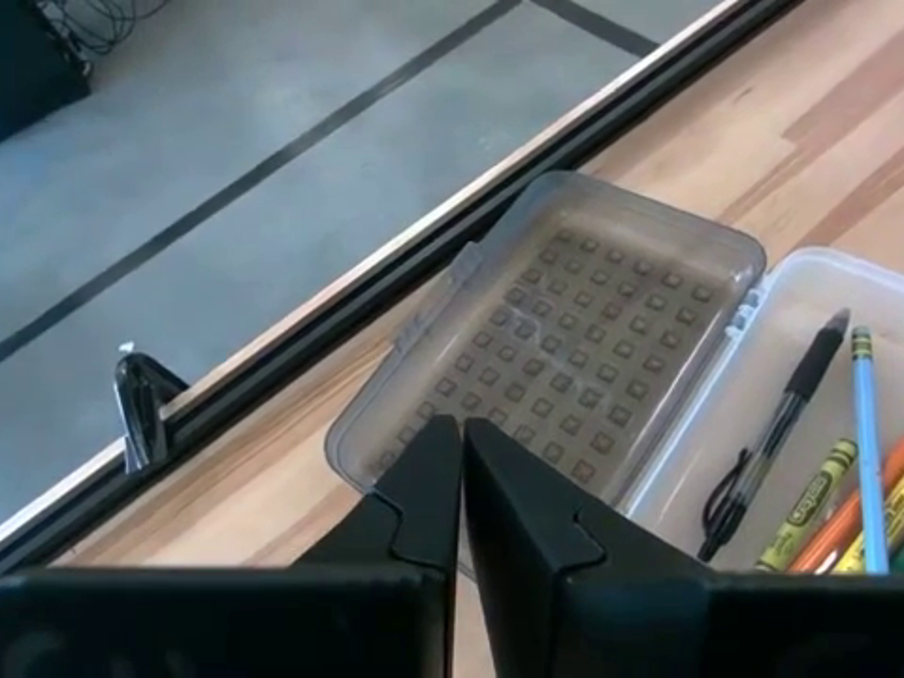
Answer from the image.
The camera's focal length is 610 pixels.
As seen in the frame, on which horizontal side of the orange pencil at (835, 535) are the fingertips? left
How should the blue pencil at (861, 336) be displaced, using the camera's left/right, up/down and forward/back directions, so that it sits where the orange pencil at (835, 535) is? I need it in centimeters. left: 3.8 cm; down: 8.3 cm; back: 3.6 cm
